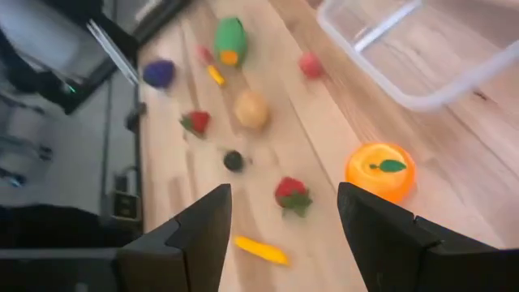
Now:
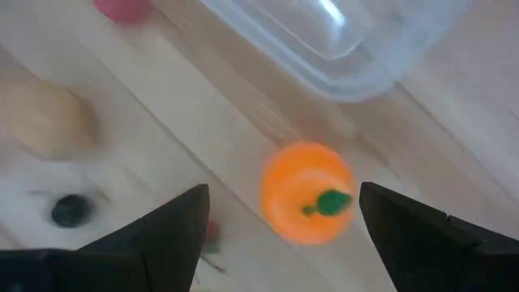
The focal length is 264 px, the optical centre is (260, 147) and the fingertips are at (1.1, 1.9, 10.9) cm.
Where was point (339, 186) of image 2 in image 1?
[400, 160]
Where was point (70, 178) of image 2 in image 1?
[240, 145]
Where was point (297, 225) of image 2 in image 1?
[363, 172]
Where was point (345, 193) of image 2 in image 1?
[402, 163]
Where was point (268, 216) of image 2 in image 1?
[347, 167]
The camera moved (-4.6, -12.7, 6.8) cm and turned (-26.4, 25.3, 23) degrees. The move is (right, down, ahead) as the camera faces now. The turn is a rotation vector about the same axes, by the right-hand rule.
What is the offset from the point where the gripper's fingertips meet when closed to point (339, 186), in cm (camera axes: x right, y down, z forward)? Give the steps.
Same point in image 1: (400, 160)
Lens distortion: small
Corrected for the turn = (400, 160) rotated by (26.4, -25.3, -23) degrees = (251, 4)
Disparity in y = 4 - 186 = -182 px
Pixels from centre = 4 - 147 = -143 px
Depth = (focal length * move down - pixels from centre * move ahead) / disparity = (264 * (-12.7) - (-143) * 6.8) / (-182) = (-3352.8 - (-972.4)) / (-182) = -2380.4 / (-182) = 13.1 cm
Right of the camera = (x - centre x) * depth / focal length = (339 - 260) * 13.1 / 264 = 3.9 cm
Down from the camera = (y - centre y) * depth / focal length = (186 - 147) * 13.1 / 264 = 1.9 cm
Offset = (right, down, depth) - fingertips = (3.9, 1.9, 13.1) - (1.1, 1.9, 10.9) = (2.8, 0.0, 2.2) cm
Between the fingers? no
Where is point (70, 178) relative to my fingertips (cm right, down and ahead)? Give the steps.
Same point in image 1: (240, 145)
Lens distortion: small
Corrected for the turn = (240, 145) rotated by (26.4, -25.3, -23) degrees = (72, 44)
Disparity in y = 44 - 178 = -134 px
Pixels from centre = 44 - 147 = -103 px
Depth = (focal length * move down - pixels from centre * move ahead) / disparity = (264 * (-12.7) - (-103) * 6.8) / (-134) = (-3352.8 - (-700.4)) / (-134) = -2652.4 / (-134) = 19.8 cm
Right of the camera ≈ -14.4 cm
Down from the camera ≈ 2.3 cm
Offset = (right, down, depth) - fingertips = (-14.4, 2.3, 19.8) - (1.1, 1.9, 10.9) = (-15.5, 0.4, 8.9) cm
Between the fingers? no
